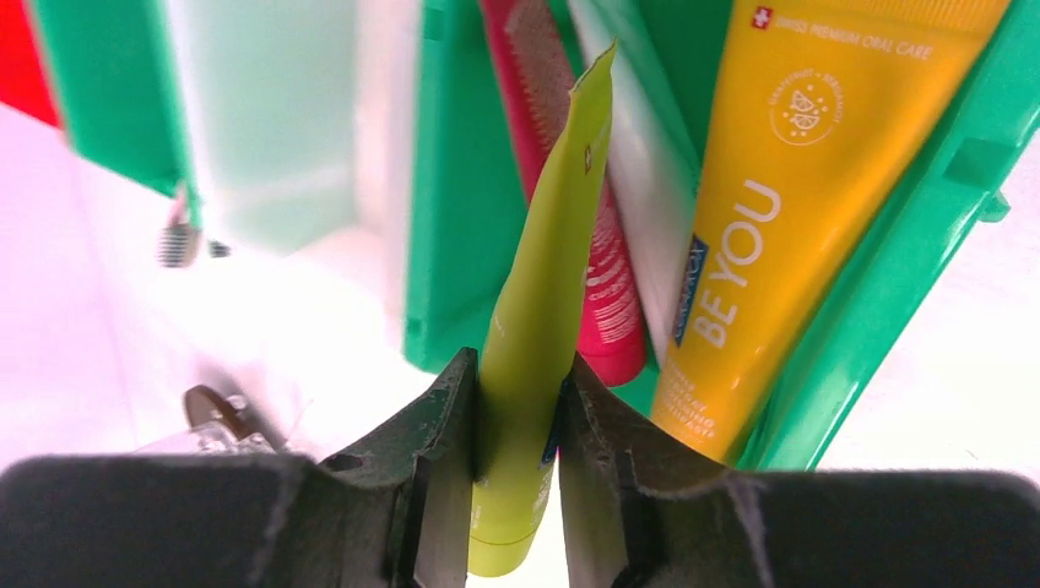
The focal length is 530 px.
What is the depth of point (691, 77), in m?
0.168
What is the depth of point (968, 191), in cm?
8.4
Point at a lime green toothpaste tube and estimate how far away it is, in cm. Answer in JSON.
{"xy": [536, 317], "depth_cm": 10.9}
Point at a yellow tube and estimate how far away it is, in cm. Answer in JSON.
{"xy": [843, 70], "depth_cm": 9.1}
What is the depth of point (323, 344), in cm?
36.1
